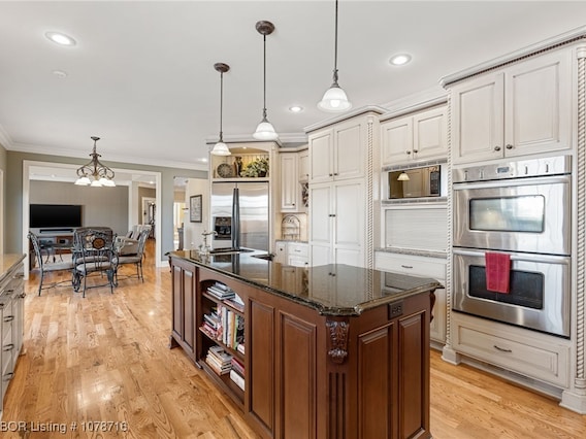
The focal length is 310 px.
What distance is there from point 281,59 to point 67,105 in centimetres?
298

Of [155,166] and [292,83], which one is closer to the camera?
[292,83]

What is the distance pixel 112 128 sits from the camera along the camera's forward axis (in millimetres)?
5000

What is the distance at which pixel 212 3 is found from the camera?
2123 mm

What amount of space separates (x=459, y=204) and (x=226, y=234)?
11.7 feet

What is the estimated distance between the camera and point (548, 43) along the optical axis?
2.10 m

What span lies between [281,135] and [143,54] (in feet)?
8.69

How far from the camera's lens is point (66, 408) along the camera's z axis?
2.10 metres

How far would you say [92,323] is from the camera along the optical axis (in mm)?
3790

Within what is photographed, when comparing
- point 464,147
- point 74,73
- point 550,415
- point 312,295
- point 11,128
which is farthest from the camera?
point 11,128

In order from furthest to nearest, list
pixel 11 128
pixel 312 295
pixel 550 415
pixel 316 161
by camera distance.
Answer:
pixel 11 128 → pixel 316 161 → pixel 550 415 → pixel 312 295

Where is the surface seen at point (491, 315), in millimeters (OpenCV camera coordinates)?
(1538, 746, 2405)

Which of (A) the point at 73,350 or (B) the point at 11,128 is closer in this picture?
(A) the point at 73,350

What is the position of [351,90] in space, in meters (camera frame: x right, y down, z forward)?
(0.65, -1.44, 3.46)

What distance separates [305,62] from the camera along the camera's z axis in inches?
114

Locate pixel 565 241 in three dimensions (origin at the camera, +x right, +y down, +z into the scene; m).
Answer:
(1.81, 0.15, 2.05)

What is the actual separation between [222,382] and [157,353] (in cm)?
103

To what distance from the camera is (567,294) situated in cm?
205

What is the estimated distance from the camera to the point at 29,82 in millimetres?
3345

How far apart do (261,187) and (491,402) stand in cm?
385

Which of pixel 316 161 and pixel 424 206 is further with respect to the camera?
pixel 316 161

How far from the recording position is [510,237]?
2.30 m

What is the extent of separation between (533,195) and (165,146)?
602cm
